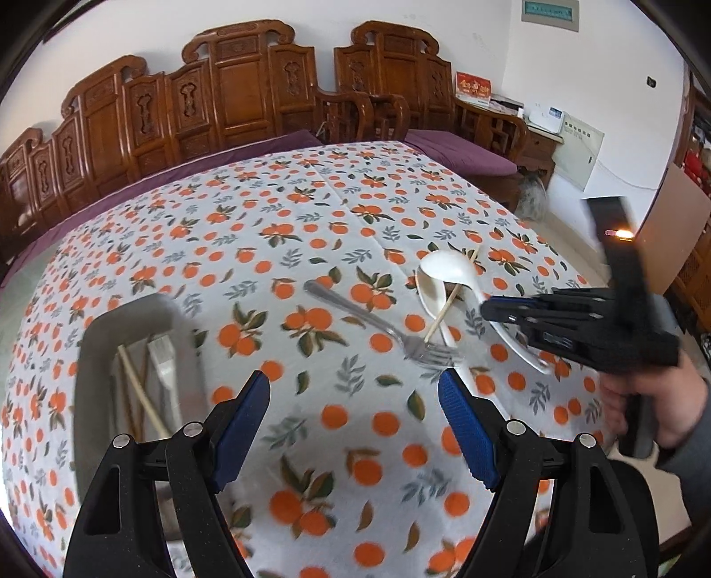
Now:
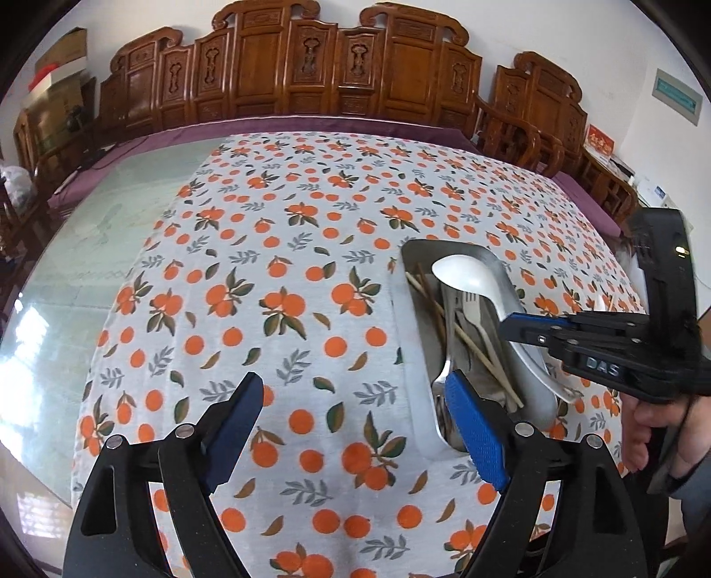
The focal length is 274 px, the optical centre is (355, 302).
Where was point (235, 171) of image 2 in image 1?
[56, 277]
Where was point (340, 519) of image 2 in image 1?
out of view
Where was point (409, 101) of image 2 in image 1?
[247, 120]
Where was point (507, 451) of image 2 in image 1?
on the gripper
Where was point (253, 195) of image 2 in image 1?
[59, 300]
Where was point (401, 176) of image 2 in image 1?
[171, 222]
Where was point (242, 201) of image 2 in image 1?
[52, 309]
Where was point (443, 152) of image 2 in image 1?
[242, 166]
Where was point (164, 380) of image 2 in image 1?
out of view
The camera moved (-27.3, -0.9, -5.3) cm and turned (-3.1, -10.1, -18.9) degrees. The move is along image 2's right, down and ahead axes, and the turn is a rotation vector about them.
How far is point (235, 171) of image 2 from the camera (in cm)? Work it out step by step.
Match in image 1: (56, 277)
Lens distortion: too large to triangulate
Depth by eye ≈ 43.8 cm
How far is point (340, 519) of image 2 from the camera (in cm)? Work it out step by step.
Match in image 1: out of view, so can't triangulate
Depth by eye ≈ 16.2 cm
